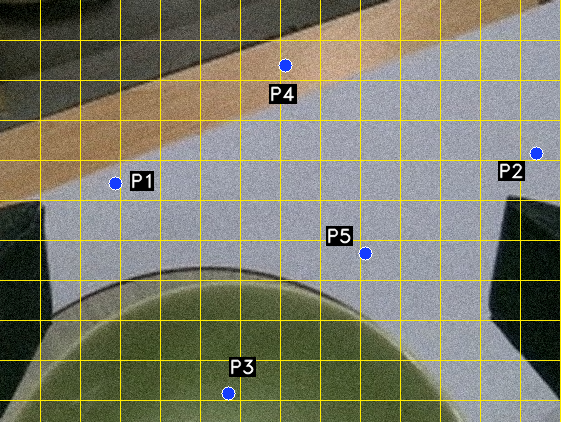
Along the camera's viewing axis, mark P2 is 316mm out.
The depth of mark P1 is 294mm.
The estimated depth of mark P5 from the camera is 267mm.
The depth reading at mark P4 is 407mm.
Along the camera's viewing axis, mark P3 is 187mm out.
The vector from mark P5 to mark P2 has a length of 124mm.
